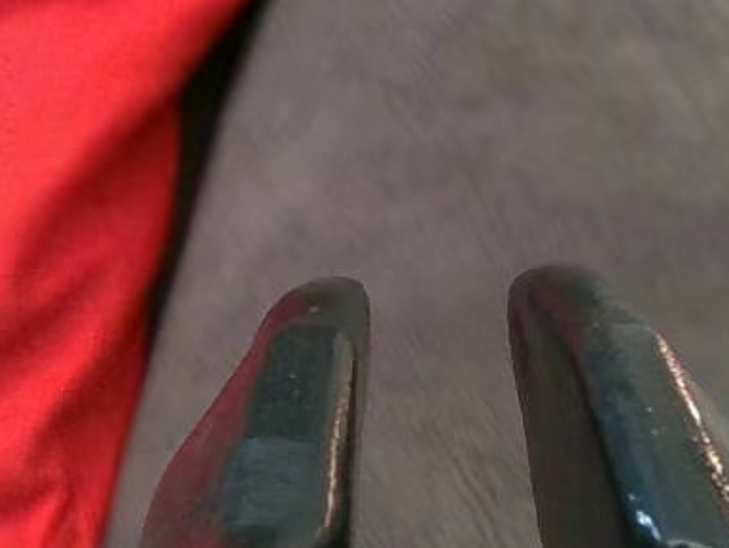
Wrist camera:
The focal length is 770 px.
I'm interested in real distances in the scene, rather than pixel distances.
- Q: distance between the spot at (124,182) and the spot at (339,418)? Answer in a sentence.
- A straight line from the spot at (124,182) to the spot at (339,418) would be 24.6 centimeters long.
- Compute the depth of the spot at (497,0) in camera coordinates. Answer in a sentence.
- The distance from the camera to the spot at (497,0) is 30.9 centimeters.
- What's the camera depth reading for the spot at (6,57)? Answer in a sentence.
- Seen from the camera, the spot at (6,57) lies at a depth of 29.4 centimeters.
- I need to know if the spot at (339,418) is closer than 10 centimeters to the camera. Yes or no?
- Yes.
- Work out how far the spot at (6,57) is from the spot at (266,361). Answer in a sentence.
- The real-world distance between the spot at (6,57) and the spot at (266,361) is approximately 27.3 centimeters.
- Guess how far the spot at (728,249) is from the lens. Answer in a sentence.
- Relative to the camera, the spot at (728,249) sits at a depth of 21.9 centimeters.
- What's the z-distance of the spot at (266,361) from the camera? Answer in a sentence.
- Relative to the camera, the spot at (266,361) sits at a depth of 7.3 centimeters.
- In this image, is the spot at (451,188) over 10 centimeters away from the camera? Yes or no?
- Yes.
